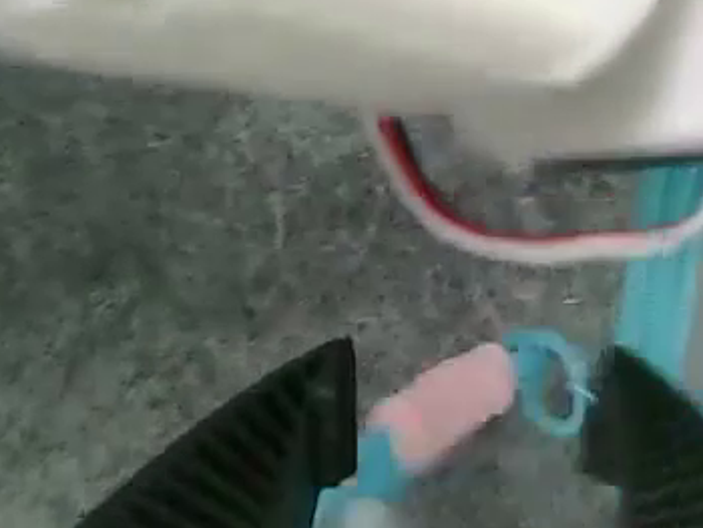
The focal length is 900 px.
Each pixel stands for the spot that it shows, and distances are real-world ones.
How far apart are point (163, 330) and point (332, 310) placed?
0.041 m

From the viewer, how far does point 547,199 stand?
0.232 meters

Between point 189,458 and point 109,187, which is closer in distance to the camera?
point 189,458

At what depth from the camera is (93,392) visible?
0.225 m

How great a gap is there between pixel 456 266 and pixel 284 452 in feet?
0.416

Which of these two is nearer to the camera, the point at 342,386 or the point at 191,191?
the point at 342,386

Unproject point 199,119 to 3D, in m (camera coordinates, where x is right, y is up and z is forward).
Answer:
(-0.037, 0.036, 0.226)

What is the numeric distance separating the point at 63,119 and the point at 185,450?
0.137 metres

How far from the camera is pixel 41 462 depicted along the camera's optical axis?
0.224m

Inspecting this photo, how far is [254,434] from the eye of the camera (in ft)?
0.372

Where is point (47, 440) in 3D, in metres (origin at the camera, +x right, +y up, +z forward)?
(-0.071, -0.041, 0.224)

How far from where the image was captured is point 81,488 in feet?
0.736

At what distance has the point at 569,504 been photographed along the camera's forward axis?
0.766ft

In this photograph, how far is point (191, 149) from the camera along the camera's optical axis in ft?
0.742

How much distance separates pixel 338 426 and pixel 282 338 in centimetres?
10.7

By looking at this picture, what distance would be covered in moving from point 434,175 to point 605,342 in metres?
0.063

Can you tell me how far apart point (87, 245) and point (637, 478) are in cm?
15.8

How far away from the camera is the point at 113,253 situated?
0.225 meters

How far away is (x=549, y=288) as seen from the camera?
0.232 meters

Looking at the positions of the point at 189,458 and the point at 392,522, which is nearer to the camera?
the point at 189,458

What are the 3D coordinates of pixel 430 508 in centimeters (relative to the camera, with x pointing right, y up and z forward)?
(2.0, -6.2, 23.1)
